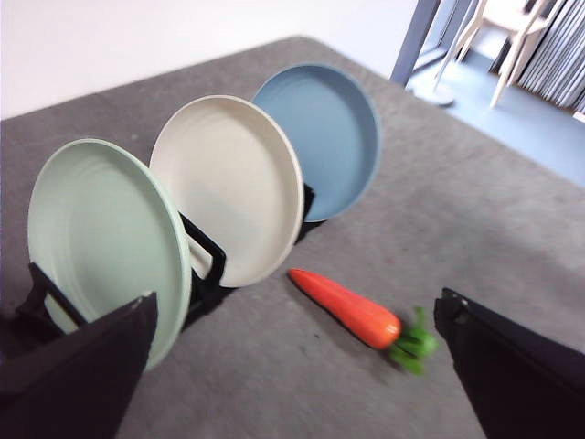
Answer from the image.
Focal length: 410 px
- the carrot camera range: 45.5 cm.
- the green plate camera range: 39.4 cm.
